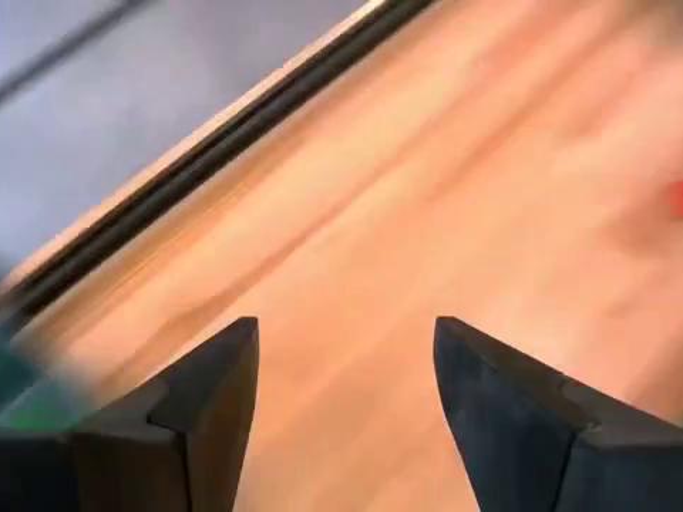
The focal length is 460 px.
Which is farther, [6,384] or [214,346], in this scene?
[6,384]

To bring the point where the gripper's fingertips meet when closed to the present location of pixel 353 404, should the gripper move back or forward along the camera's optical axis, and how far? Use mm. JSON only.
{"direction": "forward", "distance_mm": 199}

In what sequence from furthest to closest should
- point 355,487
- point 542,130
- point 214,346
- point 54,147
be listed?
point 54,147
point 542,130
point 355,487
point 214,346

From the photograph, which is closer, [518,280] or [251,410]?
[251,410]

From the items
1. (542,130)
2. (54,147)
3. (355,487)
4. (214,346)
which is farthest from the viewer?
(54,147)

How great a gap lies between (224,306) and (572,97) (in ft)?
1.076

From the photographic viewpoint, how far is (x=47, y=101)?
1287mm

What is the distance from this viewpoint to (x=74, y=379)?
1.037ft

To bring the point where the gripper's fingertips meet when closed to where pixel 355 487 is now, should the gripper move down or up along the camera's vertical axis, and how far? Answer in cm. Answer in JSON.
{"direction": "down", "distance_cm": 12.7}

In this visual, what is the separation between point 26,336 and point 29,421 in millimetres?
63

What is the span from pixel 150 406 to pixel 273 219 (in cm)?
30.2

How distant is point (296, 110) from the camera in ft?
1.289

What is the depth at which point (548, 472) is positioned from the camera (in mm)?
67

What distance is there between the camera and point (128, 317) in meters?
0.332

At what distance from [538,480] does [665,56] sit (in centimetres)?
45.9

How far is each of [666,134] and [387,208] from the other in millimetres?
227

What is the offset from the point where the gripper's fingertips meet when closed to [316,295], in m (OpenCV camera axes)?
(-0.021, 0.008, 0.226)

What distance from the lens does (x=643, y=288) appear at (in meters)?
0.334

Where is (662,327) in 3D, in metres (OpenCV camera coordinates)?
(0.216, 0.049, 0.325)

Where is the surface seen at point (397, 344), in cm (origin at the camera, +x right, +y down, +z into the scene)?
(3.8, 6.2, 32.3)

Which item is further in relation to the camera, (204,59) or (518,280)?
(204,59)

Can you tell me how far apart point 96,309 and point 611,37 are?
0.482 meters

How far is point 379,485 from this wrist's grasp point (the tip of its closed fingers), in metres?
0.222

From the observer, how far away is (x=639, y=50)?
407 mm

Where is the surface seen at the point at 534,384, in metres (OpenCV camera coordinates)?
(0.030, 0.020, 0.074)

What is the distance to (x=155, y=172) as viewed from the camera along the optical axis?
1.161 ft

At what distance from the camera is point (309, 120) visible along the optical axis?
0.389m
